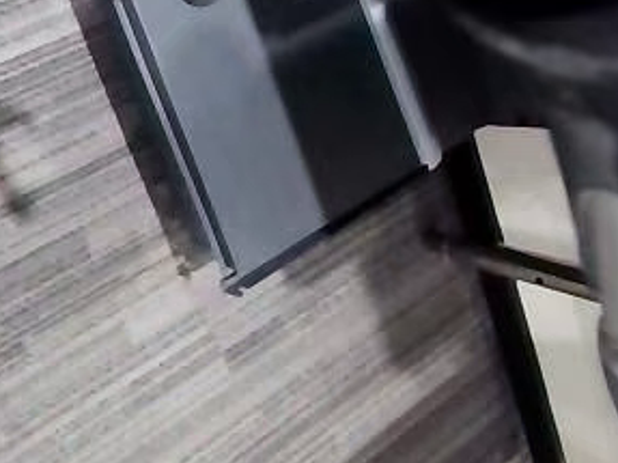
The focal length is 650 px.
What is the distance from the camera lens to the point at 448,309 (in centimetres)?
88.4

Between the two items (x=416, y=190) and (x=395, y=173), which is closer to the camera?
(x=395, y=173)

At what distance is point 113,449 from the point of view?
25.60 inches

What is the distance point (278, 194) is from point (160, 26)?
168mm

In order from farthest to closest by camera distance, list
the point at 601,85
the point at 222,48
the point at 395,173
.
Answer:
the point at 395,173 > the point at 222,48 > the point at 601,85

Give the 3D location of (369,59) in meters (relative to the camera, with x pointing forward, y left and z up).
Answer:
(0.565, -0.051, 0.148)

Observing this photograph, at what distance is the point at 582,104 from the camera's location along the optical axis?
3.11 inches

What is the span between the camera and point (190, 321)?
674 millimetres

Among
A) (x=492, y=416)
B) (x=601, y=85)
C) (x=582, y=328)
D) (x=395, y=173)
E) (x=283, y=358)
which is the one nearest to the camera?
(x=601, y=85)

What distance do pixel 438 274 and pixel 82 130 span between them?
1.592ft

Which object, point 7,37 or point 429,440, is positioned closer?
point 7,37

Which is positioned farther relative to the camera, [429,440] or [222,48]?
[429,440]

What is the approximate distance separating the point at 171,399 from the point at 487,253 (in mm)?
387

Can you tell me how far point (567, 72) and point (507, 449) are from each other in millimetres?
986

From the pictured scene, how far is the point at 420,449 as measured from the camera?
893 millimetres

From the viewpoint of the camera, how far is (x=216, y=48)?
484mm

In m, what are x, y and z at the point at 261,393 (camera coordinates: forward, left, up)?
(0.741, 0.054, -0.172)

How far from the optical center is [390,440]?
33.91 inches

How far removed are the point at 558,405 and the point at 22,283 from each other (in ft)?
2.318

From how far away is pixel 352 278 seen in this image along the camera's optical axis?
0.786m

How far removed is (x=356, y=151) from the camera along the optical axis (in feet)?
1.892

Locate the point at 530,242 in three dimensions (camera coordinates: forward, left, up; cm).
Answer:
(79.4, -23.8, -0.7)

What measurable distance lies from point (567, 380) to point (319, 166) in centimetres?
52.1
